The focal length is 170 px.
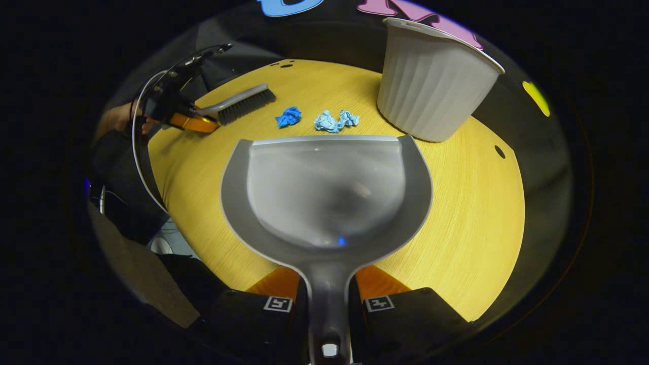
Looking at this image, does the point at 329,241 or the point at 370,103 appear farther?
the point at 370,103

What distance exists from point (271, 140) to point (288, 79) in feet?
1.26

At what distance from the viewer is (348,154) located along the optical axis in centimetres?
16.9

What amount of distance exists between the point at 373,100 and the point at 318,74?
0.24 m

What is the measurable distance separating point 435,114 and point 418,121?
37mm

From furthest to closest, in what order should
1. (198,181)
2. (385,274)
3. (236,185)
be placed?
(198,181) → (236,185) → (385,274)

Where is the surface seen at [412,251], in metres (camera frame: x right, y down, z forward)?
(0.107, 0.091, 0.164)

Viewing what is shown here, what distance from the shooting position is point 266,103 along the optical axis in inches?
12.12

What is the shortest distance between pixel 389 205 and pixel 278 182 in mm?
116

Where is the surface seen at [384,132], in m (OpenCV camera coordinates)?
(0.104, -0.108, 0.258)

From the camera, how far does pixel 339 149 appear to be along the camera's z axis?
6.71 inches

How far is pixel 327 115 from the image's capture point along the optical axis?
0.25 metres

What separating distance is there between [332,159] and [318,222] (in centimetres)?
7.5

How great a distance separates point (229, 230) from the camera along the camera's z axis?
184 millimetres

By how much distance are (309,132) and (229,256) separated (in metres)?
0.25

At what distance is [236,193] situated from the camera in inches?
5.50

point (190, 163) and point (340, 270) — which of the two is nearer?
point (340, 270)

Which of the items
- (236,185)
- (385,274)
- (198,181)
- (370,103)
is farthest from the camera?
(370,103)

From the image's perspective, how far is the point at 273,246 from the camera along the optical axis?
124mm

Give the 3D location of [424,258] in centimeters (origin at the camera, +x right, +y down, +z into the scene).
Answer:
(12.5, 10.3, 15.8)

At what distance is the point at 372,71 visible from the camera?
1.392ft

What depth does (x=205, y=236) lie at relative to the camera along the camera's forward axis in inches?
6.98

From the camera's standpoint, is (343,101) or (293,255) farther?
(343,101)
